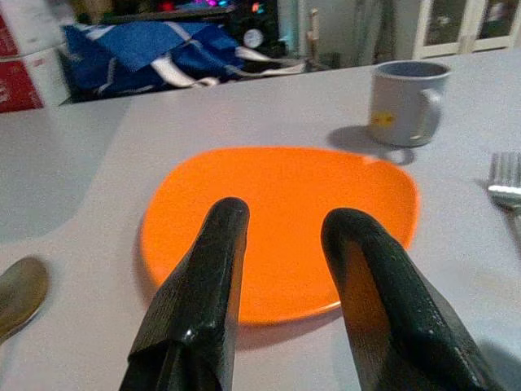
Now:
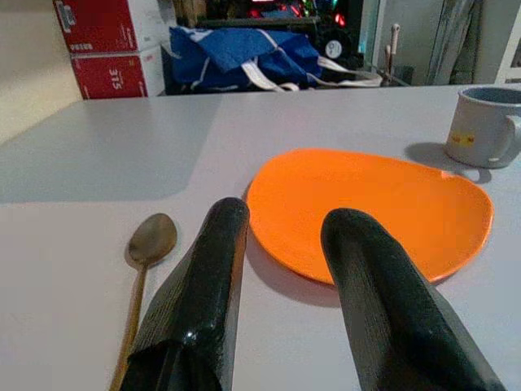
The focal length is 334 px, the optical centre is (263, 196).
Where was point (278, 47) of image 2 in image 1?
[189, 40]
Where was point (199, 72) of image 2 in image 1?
[104, 75]
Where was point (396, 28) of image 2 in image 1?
[313, 14]
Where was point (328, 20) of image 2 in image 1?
[244, 9]
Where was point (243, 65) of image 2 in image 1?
[154, 62]
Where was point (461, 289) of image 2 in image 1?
hidden
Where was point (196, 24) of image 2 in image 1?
[100, 22]
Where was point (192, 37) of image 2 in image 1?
[89, 34]
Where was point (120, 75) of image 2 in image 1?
[5, 85]
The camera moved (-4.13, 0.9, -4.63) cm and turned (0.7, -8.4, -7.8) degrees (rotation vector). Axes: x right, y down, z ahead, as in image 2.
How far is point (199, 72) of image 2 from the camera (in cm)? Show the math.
In image 1: (104, 75)
Lens distortion: small
Without the rotation = (104, 75) rotated by (-0.7, 8.4, 7.8) degrees = (177, 70)
Parallax in x = 177 − 199 = -22 px
Pixels from centre = 177 − 263 = -86 px
Depth = (focal length × move right − pixels from centre × move ahead) ÷ parallax = (334 × (-4.13) − (-86) × (-4.63)) ÷ (-22) = (-1379.42 − 398.18) ÷ (-22) = -1777.6 ÷ (-22) = 80.8 cm
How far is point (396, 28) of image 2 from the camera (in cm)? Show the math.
In image 1: (313, 14)
Lens distortion: small
Without the rotation = (313, 14) rotated by (-0.7, 8.4, 7.8) degrees = (389, 24)
Parallax in x = 389 − 396 = -7 px, too small to triangulate
Depth by eye ≈ 111.9 cm
